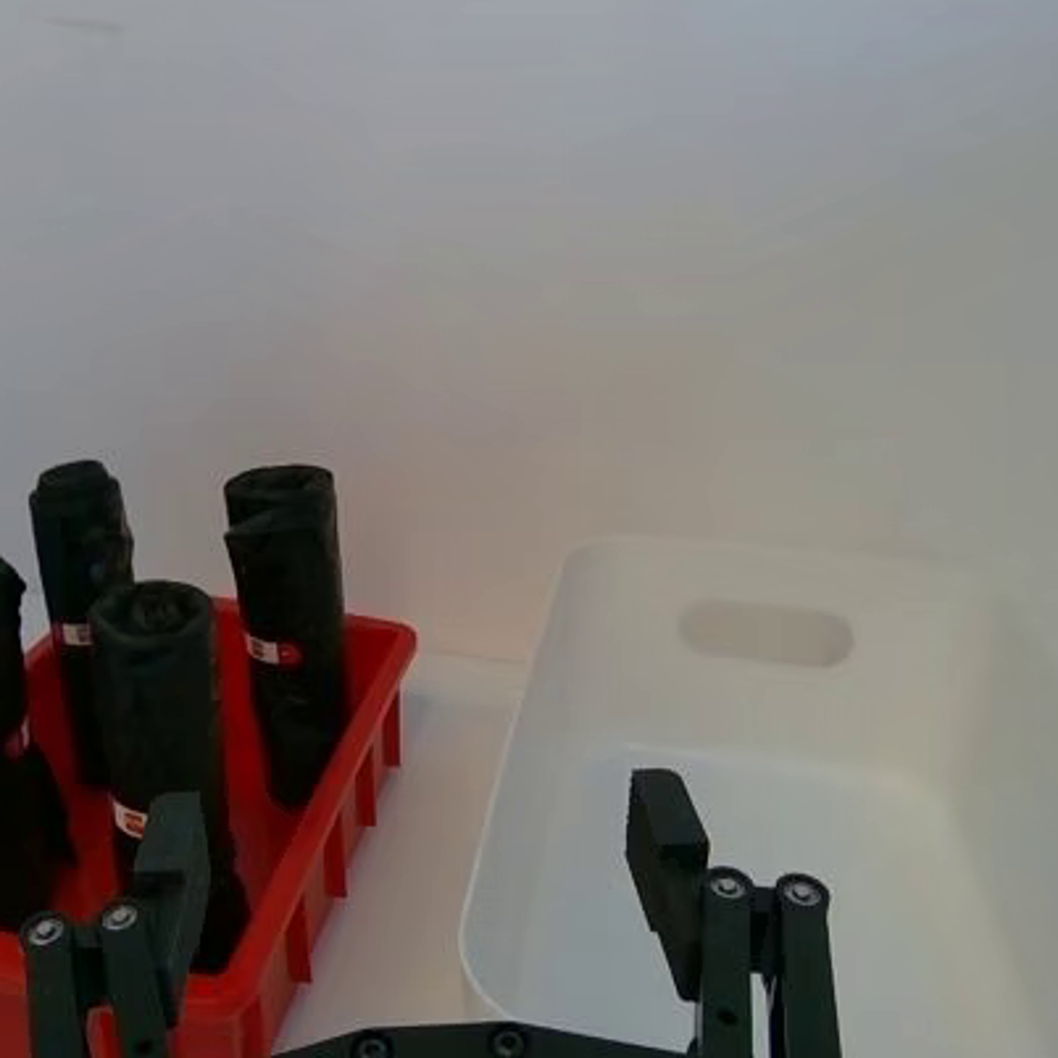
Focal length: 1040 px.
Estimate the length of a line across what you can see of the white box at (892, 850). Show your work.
Actual size ≈ 20.3 cm
Endpoints: (843, 1043), (963, 576)
Size in pixels = √((963 − 843)² + (1043 − 576)²) = 482 px
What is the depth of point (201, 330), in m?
0.591
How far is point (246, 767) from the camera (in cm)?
51.4
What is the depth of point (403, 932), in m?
0.424
